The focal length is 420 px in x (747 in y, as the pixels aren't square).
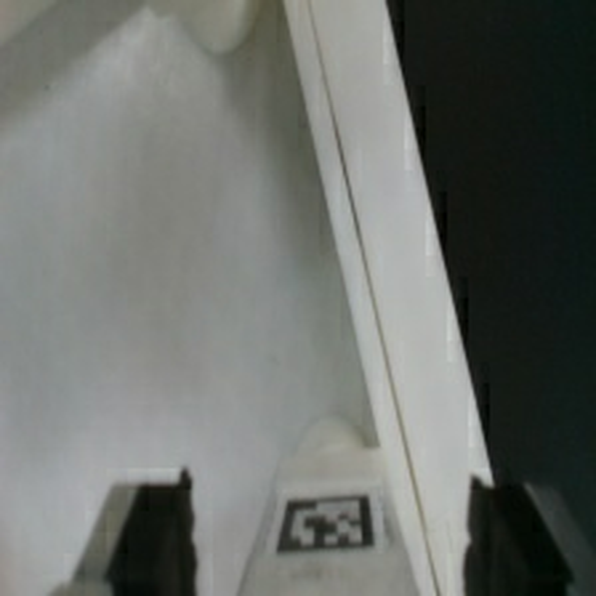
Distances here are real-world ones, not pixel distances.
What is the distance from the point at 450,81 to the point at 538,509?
3.76 inches

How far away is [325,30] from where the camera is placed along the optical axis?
0.406 ft

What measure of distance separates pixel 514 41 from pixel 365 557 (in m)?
0.119

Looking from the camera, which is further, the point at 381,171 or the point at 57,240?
the point at 57,240

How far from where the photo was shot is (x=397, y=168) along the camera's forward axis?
12.2cm

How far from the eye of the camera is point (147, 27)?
0.156 metres

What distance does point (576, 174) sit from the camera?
14.4 centimetres

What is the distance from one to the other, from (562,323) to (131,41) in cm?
16.4

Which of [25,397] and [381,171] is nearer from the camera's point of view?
[381,171]

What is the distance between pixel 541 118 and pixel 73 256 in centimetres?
17.1

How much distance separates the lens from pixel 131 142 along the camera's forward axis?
157mm

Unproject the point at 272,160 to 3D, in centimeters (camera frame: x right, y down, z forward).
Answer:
(-1.1, -2.7, 15.2)

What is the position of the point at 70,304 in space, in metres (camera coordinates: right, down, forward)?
(-0.088, 0.002, 0.160)

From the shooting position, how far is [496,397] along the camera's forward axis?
0.147 m

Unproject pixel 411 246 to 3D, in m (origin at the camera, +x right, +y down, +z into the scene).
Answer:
(0.032, -0.008, 0.122)

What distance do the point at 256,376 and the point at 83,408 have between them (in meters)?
0.067

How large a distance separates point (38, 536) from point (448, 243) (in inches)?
6.52

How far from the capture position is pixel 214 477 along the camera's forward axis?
0.511 ft

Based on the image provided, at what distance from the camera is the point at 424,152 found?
0.485ft

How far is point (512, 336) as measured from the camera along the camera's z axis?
5.75 inches
